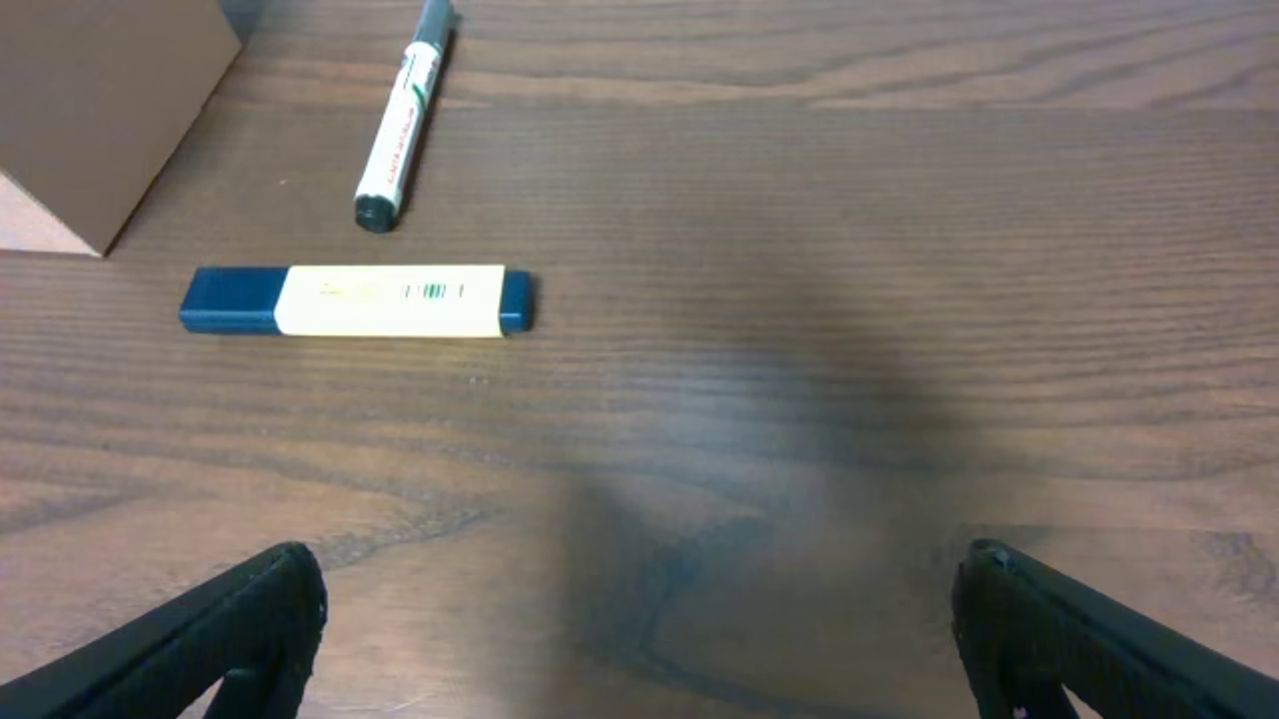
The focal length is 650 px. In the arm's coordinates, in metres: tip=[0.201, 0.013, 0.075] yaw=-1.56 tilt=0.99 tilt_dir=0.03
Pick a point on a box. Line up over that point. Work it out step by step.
Box: pixel (112, 66)
Where the gripper would land: (647, 668)
Gap right in the image ≈ -0.202 m
Gap up in the image ≈ 0.203 m
Image right, in the arm's axes = (cos(yaw), sin(yaw)) = (cos(-1.56), sin(-1.56)) = (0.011, -1.000)
Image up, in the arm's axes = (-sin(yaw), cos(yaw)) = (1.000, 0.011)
Move = gap right × image right + gap up × image up = -0.202 × (0.011, -1.000) + 0.203 × (1.000, 0.011) = (0.201, 0.204) m
New position = tip + move = (0.201, 0.013) + (0.201, 0.204) = (0.402, 0.217) m
Distance to move = √(0.201² + 0.204²) = 0.286 m
Lined up to begin with (within 0.02 m)? 0.286 ≥ 0.02, so no
